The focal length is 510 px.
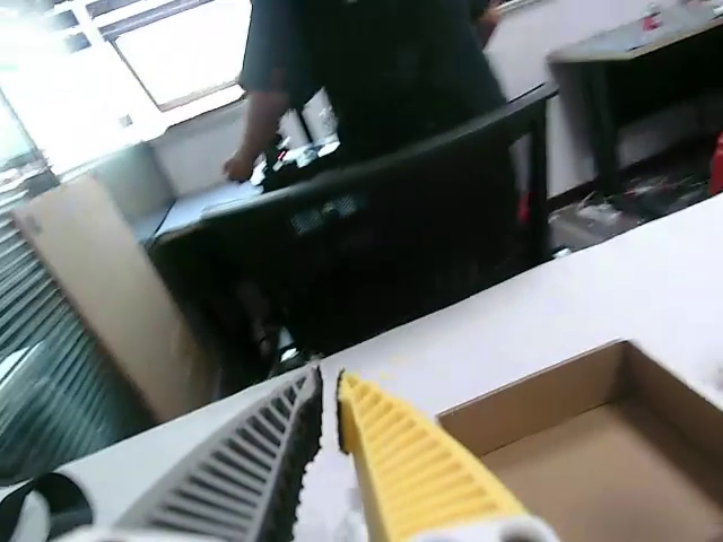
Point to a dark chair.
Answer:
[374, 225]

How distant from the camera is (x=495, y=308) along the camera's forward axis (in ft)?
1.65

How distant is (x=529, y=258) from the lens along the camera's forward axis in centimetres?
77.7

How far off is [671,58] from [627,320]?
238.5cm

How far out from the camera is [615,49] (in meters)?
2.15

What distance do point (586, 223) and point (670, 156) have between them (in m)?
0.68

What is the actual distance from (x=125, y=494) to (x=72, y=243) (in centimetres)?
74.1

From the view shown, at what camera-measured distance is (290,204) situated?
2.142ft

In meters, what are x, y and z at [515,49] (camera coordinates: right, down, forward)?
(0.748, -0.967, 2.307)

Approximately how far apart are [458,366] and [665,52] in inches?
96.01

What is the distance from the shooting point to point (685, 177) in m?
2.31

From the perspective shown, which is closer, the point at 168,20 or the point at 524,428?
the point at 524,428

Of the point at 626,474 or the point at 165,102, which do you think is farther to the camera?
the point at 165,102

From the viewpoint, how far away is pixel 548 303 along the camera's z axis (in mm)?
488

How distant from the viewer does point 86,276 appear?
102.8 centimetres

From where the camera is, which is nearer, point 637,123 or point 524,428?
point 524,428

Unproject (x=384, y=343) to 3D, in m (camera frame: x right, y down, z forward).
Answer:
(0.036, 0.078, 0.507)

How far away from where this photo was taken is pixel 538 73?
2382mm
